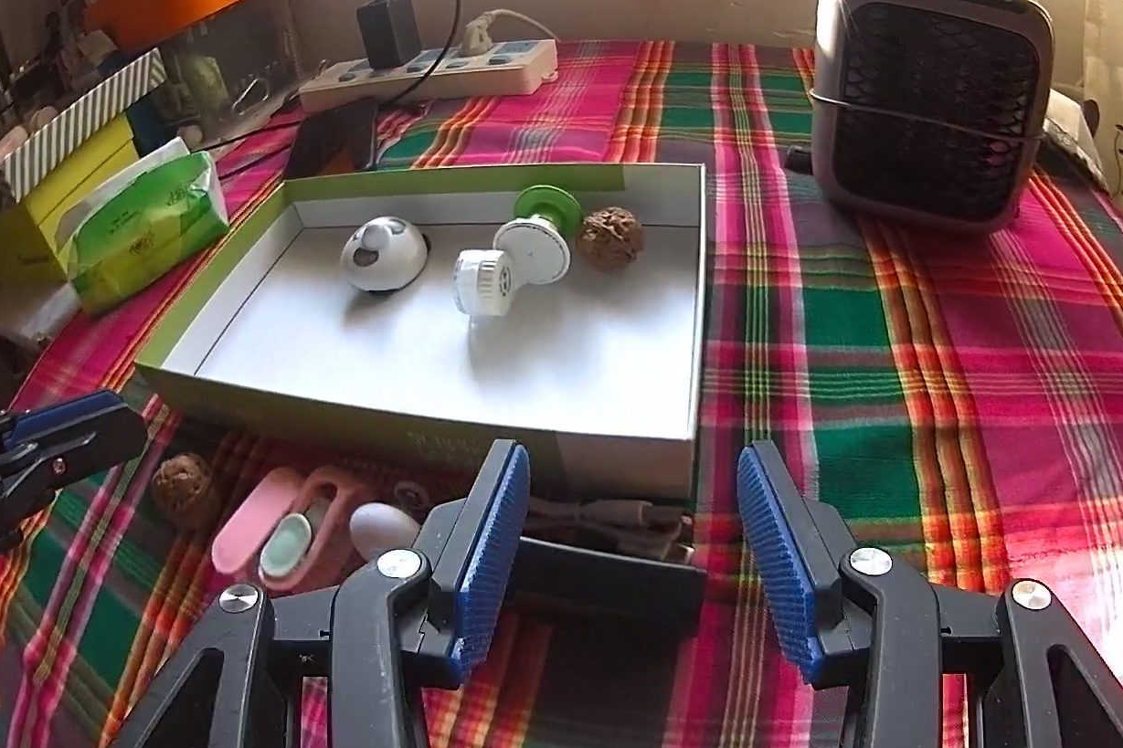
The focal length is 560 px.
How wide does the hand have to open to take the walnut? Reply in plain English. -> Measured across, the walnut comes to 2.8 cm.
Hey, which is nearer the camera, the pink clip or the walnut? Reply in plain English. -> The pink clip and the walnut differ in depth, and the closer of them is the pink clip.
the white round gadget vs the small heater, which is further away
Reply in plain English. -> Of the white round gadget and the small heater, the one farther from the camera is the white round gadget.
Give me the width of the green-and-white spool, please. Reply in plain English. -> The green-and-white spool measures 3.0 cm across.
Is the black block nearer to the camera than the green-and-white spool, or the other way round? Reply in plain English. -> In this photo, of the green-and-white spool and the black block, the one closer to the camera is the black block.
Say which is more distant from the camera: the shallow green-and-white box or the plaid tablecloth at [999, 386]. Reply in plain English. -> Checking the shallow green-and-white box against the plaid tablecloth, the farther from the camera turns out to be the plaid tablecloth.
